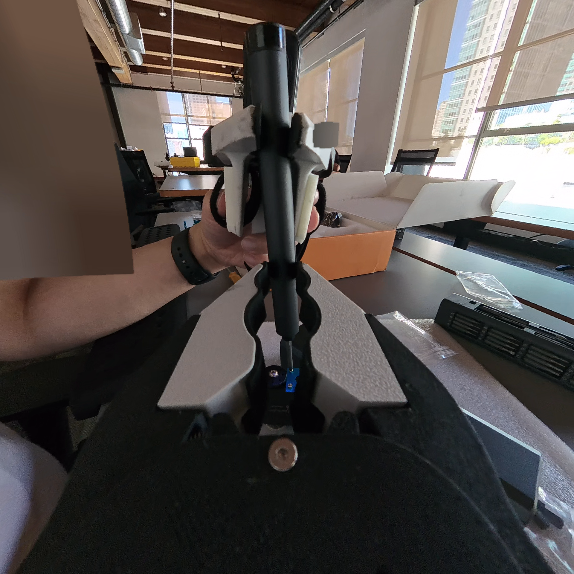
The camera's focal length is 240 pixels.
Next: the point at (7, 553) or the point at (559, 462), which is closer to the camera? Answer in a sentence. In the comparison between the point at (7, 553) and the point at (559, 462), the closer to the camera is the point at (7, 553).
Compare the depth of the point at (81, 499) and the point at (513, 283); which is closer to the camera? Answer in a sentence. Measured from the camera, the closer of the point at (81, 499) and the point at (513, 283) is the point at (81, 499).
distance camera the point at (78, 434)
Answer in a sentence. In camera coordinates, the point at (78, 434) has a depth of 43.5cm.
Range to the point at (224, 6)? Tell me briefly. The depth of the point at (224, 6) is 408.4cm.
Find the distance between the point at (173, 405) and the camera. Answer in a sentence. Seen from the camera, the point at (173, 405) lies at a depth of 6.4cm.
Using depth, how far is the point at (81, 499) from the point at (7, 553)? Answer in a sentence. The straight-line distance between the point at (81, 499) and the point at (7, 553) is 19.4cm.
